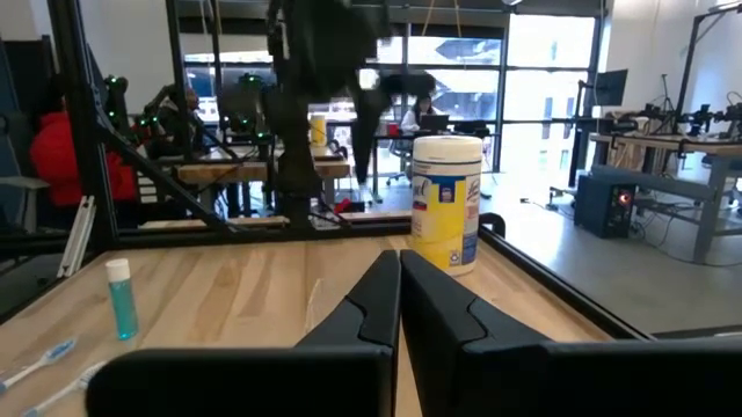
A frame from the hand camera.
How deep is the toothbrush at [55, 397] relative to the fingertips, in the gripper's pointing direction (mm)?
161 mm
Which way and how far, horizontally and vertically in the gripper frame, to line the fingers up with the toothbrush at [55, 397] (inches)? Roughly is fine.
Left 12 in, down 9 in
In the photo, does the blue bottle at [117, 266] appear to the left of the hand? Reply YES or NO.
YES
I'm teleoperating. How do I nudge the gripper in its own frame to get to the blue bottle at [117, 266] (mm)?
Left 294 mm, down 158 mm, forward 273 mm
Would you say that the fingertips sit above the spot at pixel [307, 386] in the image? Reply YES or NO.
YES
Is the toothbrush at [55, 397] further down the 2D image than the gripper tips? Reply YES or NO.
YES
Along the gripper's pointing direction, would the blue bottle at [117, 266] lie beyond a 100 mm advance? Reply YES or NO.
YES
